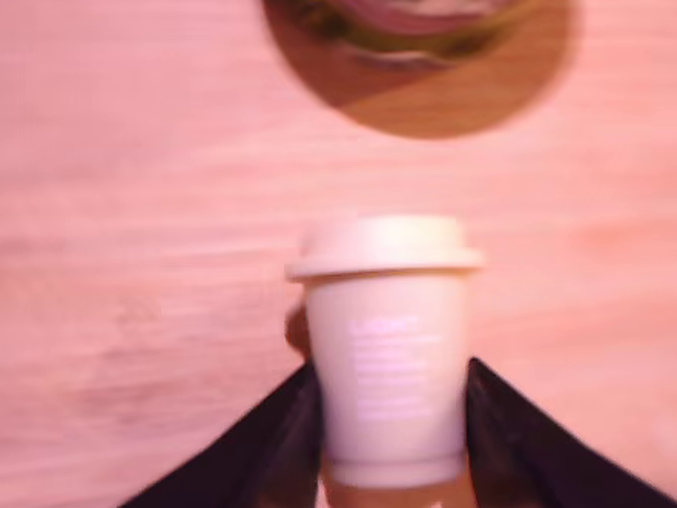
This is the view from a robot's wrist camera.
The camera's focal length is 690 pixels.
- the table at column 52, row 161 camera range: 156 millimetres
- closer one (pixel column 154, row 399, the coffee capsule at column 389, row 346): the coffee capsule at column 389, row 346
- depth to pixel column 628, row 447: 154 millimetres
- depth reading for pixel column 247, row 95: 166 millimetres
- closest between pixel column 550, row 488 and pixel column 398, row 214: pixel column 550, row 488
